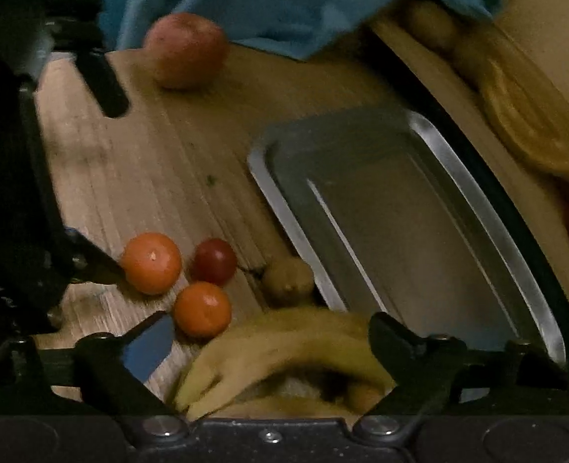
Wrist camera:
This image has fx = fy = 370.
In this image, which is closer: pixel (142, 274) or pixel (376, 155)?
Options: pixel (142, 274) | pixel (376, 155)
pixel (142, 274)
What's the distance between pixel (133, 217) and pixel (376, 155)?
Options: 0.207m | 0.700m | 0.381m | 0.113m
0.207m
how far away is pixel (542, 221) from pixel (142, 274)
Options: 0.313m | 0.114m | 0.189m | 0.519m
0.313m
